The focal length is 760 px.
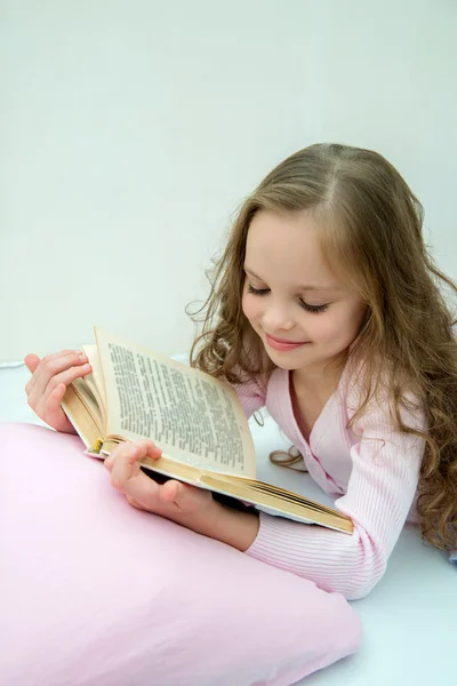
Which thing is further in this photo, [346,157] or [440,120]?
[440,120]

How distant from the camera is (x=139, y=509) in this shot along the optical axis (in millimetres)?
791

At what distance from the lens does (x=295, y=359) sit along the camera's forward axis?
0.91m

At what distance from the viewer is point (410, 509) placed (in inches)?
41.1

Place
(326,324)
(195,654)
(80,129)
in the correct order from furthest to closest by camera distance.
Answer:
1. (80,129)
2. (326,324)
3. (195,654)

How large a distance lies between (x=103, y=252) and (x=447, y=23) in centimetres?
105

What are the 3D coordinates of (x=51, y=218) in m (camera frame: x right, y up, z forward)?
(-0.41, 0.29, 1.76)

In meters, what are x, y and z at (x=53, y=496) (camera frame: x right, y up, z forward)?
(-0.18, -0.16, 0.79)

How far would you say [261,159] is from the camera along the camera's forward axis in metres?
1.90

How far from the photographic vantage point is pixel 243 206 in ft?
3.04

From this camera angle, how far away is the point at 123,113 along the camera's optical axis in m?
1.78

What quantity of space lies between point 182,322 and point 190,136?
0.46 m

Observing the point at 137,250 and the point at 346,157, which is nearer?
the point at 346,157

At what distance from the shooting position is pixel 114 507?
2.56 feet

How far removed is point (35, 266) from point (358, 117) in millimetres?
892

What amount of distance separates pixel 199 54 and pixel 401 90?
529 mm

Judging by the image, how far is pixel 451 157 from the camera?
1969 millimetres

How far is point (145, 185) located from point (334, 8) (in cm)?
65

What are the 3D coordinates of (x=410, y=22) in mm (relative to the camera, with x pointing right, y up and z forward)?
(459, 807, 1904)

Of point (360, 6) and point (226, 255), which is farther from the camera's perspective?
point (360, 6)

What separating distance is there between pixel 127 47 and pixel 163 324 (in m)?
0.64

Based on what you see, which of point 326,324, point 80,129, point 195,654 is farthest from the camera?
point 80,129

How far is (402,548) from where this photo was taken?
1010 mm
